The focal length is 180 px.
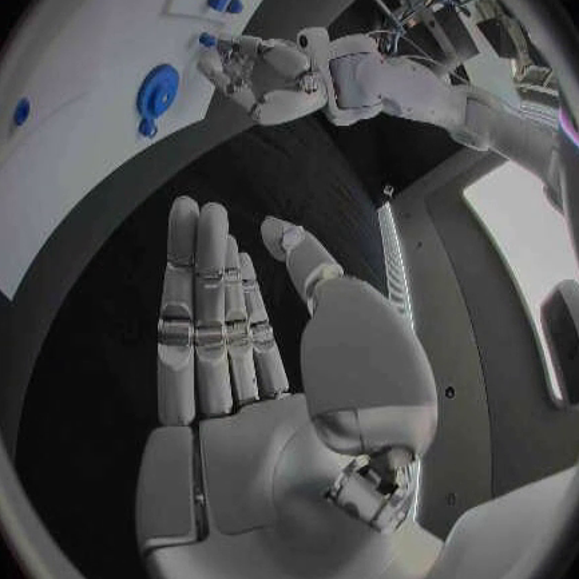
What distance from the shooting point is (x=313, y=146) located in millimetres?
1770

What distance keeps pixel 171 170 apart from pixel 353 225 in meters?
1.80

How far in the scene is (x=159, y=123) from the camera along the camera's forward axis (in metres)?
0.18

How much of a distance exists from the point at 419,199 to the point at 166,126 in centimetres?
293.6

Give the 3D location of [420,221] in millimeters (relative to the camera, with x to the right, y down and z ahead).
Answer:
(1721, -723, 1933)

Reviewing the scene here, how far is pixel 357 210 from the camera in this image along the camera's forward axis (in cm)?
204.0

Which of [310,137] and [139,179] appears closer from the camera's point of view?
[139,179]

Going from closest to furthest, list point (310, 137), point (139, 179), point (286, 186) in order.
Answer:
point (139, 179)
point (286, 186)
point (310, 137)

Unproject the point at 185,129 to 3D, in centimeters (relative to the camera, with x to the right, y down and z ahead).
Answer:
(-20.1, -24.8, 26.0)

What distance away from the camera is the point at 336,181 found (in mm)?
1869

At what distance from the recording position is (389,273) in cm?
201.2

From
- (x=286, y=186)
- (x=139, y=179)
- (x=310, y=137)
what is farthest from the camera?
(x=310, y=137)

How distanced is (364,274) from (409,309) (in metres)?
0.58

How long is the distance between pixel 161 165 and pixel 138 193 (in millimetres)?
62

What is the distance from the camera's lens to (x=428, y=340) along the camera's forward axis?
129.4 cm

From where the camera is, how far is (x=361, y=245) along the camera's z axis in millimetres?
1797

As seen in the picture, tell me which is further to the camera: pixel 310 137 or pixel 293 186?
pixel 310 137

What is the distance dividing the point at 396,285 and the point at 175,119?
217.1 cm

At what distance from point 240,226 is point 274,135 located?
3.065ft

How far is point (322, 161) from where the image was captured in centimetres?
180.2

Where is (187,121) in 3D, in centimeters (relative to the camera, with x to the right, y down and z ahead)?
(-18.1, -24.1, 23.7)

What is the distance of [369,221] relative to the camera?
225.8 centimetres
